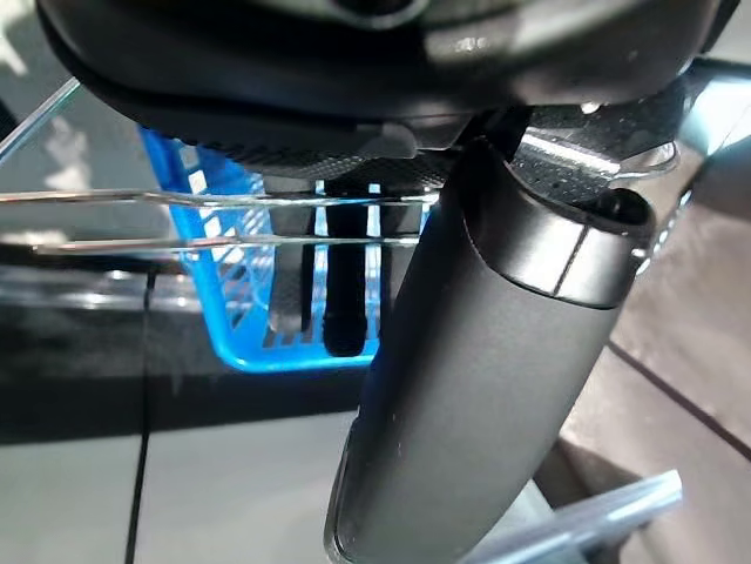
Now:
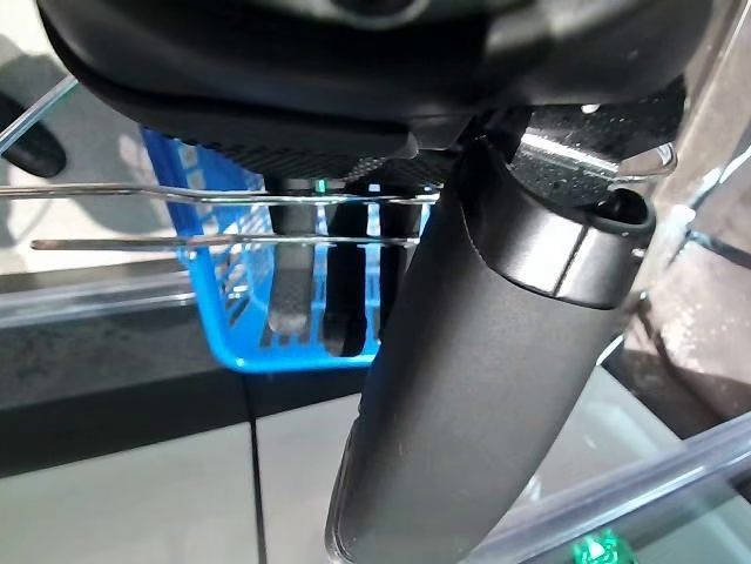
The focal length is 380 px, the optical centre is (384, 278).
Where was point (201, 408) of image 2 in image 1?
[96, 418]
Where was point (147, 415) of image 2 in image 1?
[32, 418]
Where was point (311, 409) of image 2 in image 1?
[216, 435]
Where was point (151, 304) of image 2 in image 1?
[69, 306]
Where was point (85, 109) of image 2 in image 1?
[45, 97]
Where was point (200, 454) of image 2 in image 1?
[84, 468]
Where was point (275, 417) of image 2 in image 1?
[176, 439]
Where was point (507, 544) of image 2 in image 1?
out of view
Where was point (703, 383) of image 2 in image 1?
[577, 455]
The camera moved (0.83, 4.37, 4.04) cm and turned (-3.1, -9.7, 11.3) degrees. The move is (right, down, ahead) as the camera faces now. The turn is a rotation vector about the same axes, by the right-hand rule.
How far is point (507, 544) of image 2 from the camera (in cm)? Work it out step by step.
In image 1: out of view, so can't triangulate
Estimated depth ≈ 34.8 cm
